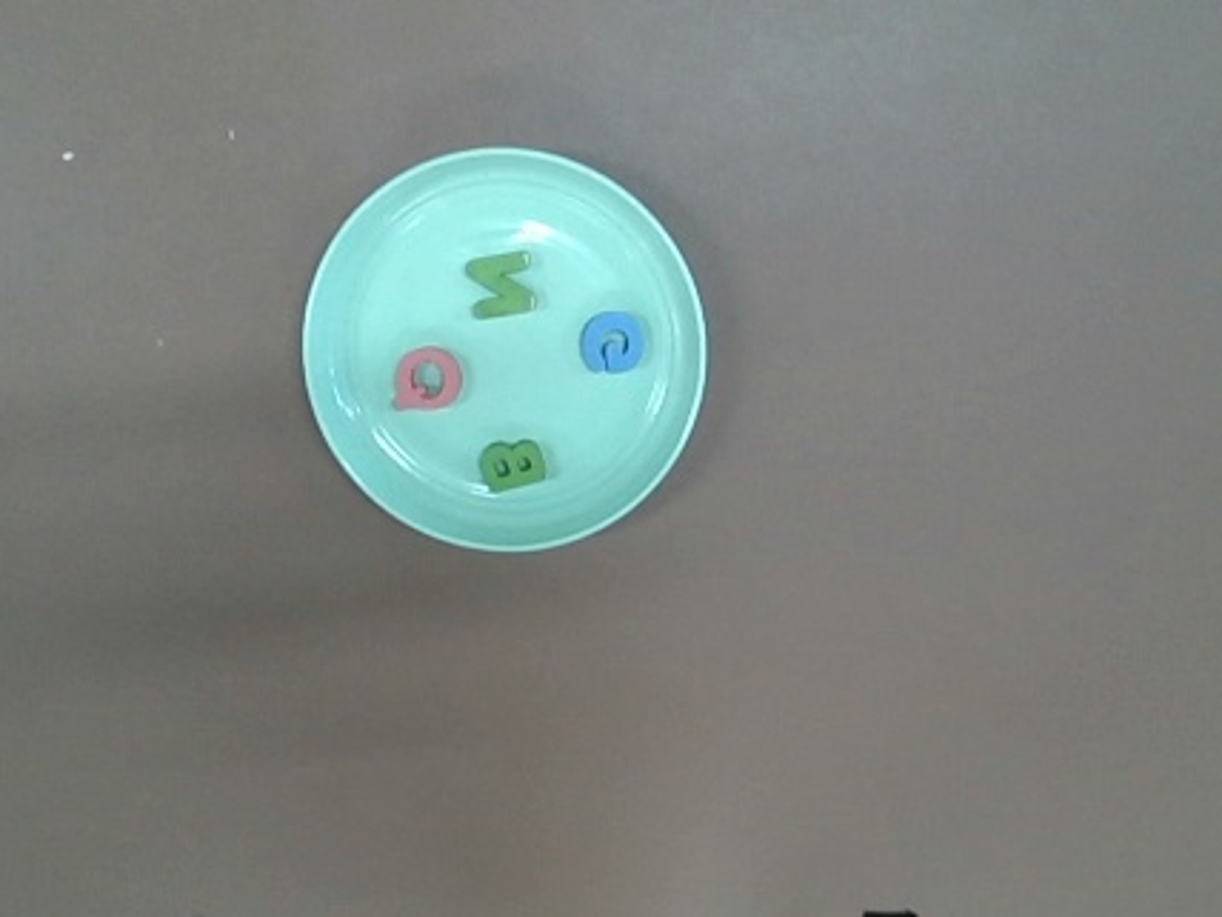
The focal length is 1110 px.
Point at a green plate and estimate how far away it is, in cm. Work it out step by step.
Location: (503, 315)
Opposite edges: (505, 149), (505, 549)
Size in the image = 549 - 149 = 400 px
Physical size ≈ 19.7 cm
Distance = focal length · physical size / size in the image = 1110 · 19.7 / 400 = 54.7 cm
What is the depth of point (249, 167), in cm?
53.9
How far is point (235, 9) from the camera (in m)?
0.519
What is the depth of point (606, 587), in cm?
60.3
